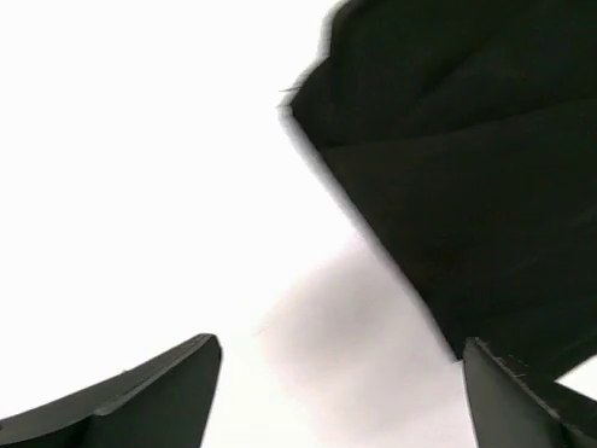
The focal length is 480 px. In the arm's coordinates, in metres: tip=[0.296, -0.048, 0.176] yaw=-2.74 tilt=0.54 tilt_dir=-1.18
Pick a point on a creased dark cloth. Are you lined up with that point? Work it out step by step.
Creased dark cloth: at (543, 156)
Where the gripper would land: (348, 232)
Gap right in the picture ≈ 0.116 m
Gap up in the picture ≈ 0.048 m
Picture right, in the arm's axes = (cos(yaw), sin(yaw)) = (cos(-2.74), sin(-2.74)) = (-0.920, -0.391)
Picture up, in the arm's axes = (-sin(yaw), cos(yaw)) = (0.391, -0.920)
Move = gap right × picture right + gap up × picture up = 0.116 × (-0.920, -0.391) + 0.048 × (0.391, -0.920) = (-0.088, -0.090) m
Goal = tip + move = (0.296, -0.048) + (-0.088, -0.090) = (0.208, -0.138) m
Length of the move = √((-0.088)² + (-0.090)²) = 0.126 m
Lined up (within 0.02 m)? 0.126 ≥ 0.02, so no
